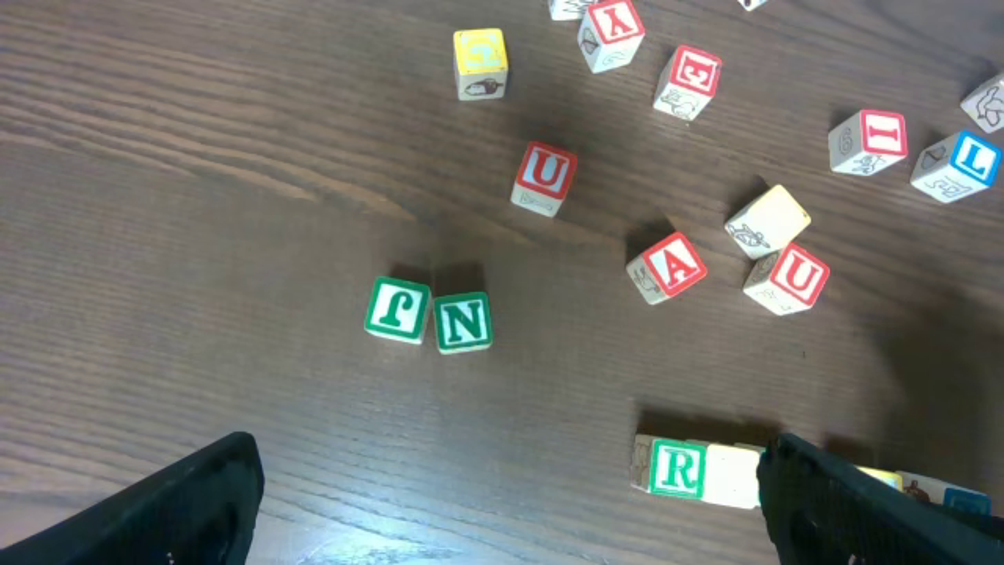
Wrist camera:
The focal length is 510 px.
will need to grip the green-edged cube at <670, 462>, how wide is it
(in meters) 0.039 m
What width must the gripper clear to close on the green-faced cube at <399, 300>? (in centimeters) 3.1 cm
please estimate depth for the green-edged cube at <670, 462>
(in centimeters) 26.9 cm
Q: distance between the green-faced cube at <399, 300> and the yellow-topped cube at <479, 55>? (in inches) 6.1 in
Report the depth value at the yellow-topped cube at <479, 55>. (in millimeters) 306 mm
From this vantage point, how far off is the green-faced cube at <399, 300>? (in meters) 0.273 m
